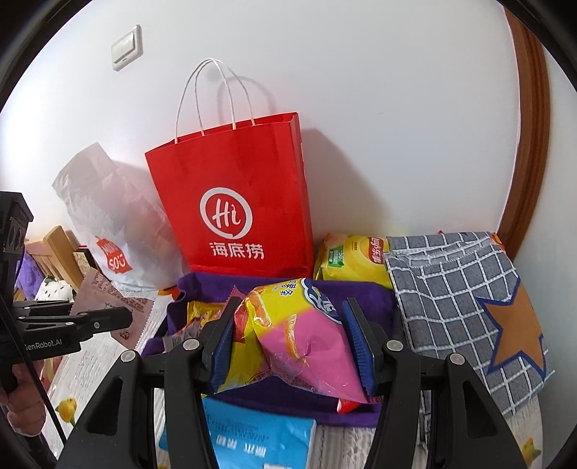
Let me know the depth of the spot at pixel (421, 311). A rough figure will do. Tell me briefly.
Somewhere near 10 inches.
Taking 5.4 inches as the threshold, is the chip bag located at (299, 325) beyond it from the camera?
no
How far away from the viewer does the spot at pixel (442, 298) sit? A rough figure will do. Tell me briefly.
Maybe 11 inches.
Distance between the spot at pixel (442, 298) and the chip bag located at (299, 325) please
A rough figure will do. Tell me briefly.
12 inches or so.
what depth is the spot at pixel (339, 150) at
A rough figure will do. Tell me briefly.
13 inches or so.
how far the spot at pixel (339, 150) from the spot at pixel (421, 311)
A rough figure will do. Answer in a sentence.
It's about 11 inches.
